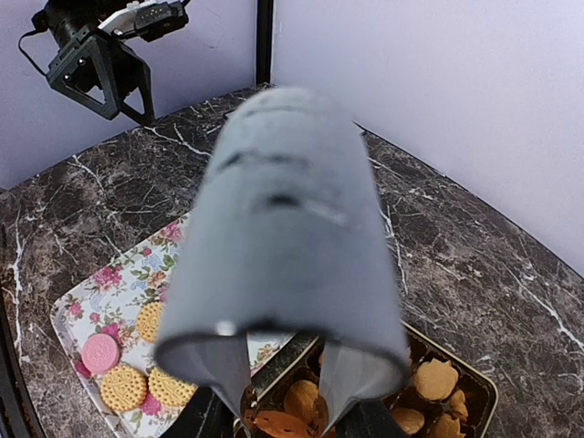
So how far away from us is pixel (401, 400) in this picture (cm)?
about 22.9 cm

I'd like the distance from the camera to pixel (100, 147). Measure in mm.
about 536 mm

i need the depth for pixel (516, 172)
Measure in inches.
about 17.5 in

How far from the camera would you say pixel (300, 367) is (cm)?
about 24.6 cm

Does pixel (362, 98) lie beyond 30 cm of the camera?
yes

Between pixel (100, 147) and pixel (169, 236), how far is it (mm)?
about 309 mm

